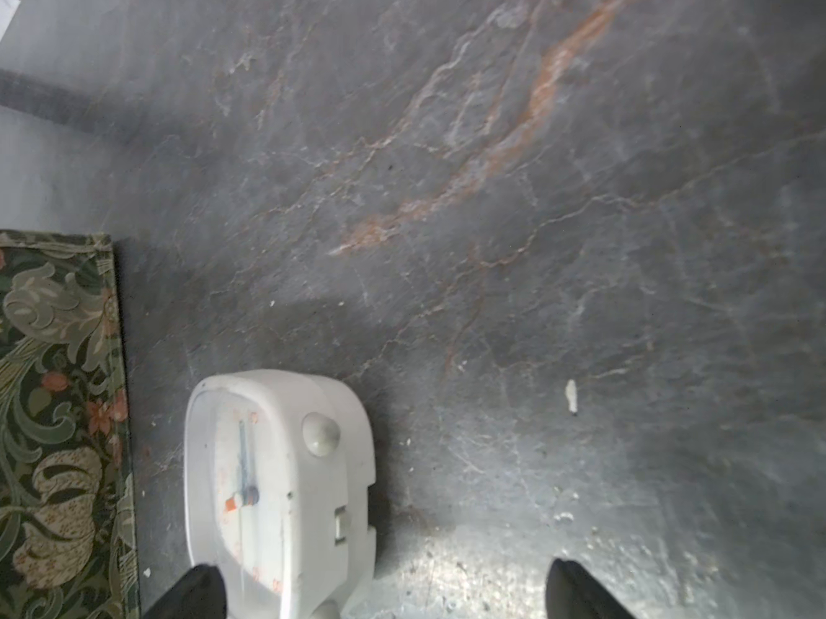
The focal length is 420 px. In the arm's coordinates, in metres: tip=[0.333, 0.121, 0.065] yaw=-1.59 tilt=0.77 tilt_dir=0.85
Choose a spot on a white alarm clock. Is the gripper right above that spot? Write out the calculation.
White alarm clock: at (279, 434)
Going straight down, the gripper lands at: (488, 506)
Gap right in the picture ≈ -0.049 m
Gap up in the picture ≈ 0.024 m
Picture right, in the arm's axes = (cos(yaw), sin(yaw)) = (cos(-1.59), sin(-1.59)) = (-0.019, -1.000)
Picture up, in the arm's axes = (-sin(yaw), cos(yaw)) = (1.000, -0.019)
Move = gap right * picture right + gap up * picture up = -0.049 * (-0.019, -1.000) + 0.024 * (1.000, -0.019) = (0.025, 0.049) m
Target = tip + move = (0.333, 0.121) + (0.025, 0.049) = (0.358, 0.170) m
Length of the move = sqrt(0.025^2 + 0.049^2) = 0.055 m
Lined up (within 0.02 m)? 0.055 >= 0.02, so no
